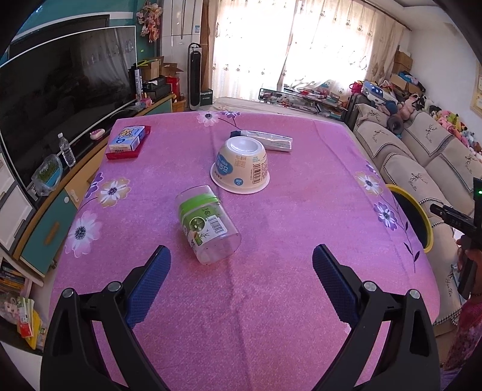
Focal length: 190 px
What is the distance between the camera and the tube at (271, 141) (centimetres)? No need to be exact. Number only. 34
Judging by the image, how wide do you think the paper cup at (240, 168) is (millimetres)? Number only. 80
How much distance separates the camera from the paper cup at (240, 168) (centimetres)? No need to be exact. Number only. 24
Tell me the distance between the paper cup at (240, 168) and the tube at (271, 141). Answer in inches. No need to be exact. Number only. 5
